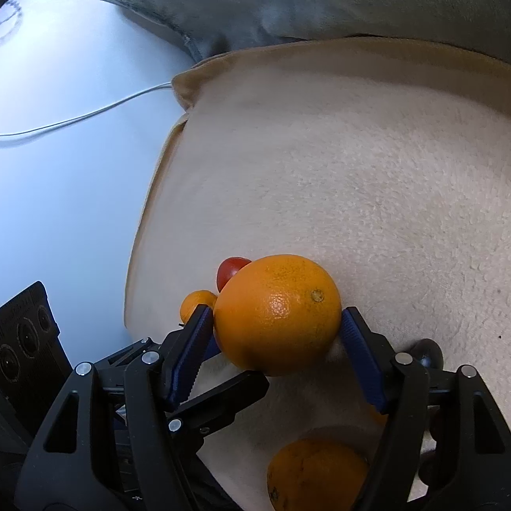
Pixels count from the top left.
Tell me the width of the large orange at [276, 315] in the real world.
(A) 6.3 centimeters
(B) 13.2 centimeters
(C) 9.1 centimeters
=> (A) 6.3 centimeters
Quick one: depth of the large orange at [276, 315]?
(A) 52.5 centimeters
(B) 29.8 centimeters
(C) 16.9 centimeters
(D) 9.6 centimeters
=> (D) 9.6 centimeters
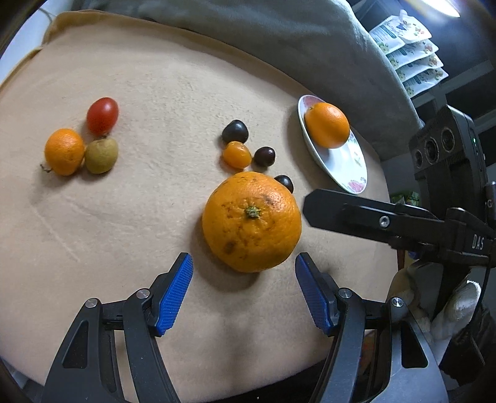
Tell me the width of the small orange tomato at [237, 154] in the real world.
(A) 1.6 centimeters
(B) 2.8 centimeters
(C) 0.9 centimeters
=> (B) 2.8 centimeters
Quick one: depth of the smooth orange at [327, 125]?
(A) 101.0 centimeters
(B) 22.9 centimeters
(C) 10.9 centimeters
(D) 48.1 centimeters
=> (B) 22.9 centimeters
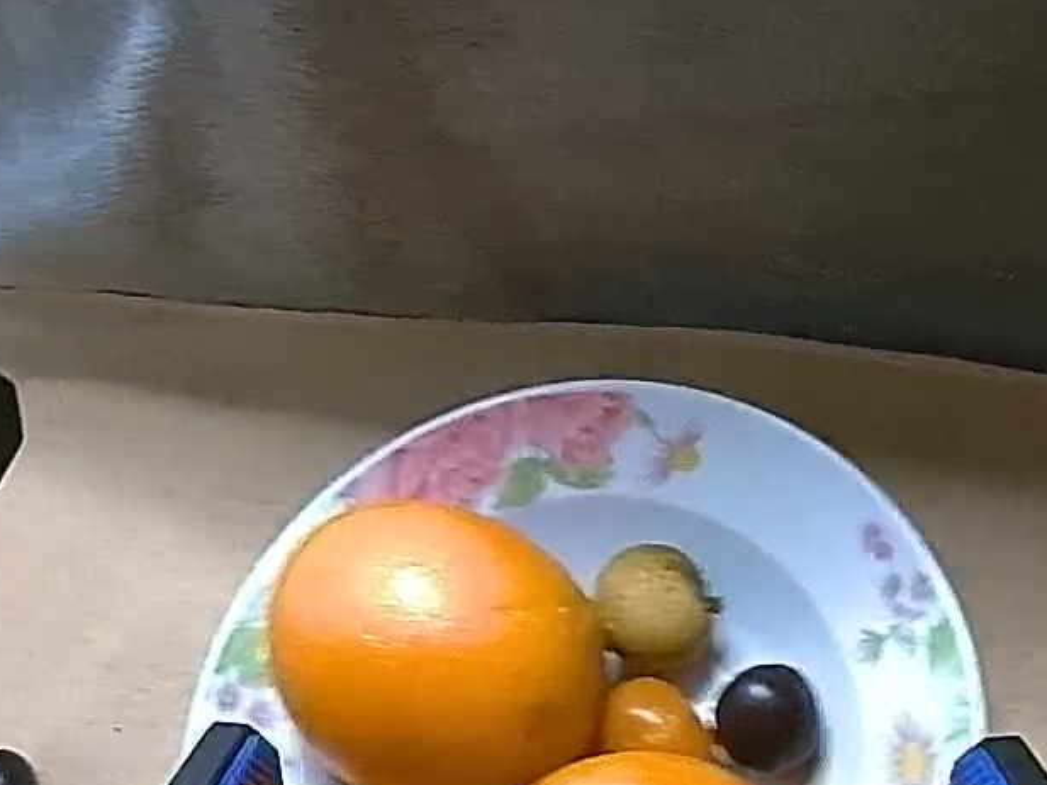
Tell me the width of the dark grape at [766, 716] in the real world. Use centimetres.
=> 2.2 centimeters
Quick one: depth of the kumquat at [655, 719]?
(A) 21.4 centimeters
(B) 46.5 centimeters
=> (A) 21.4 centimeters
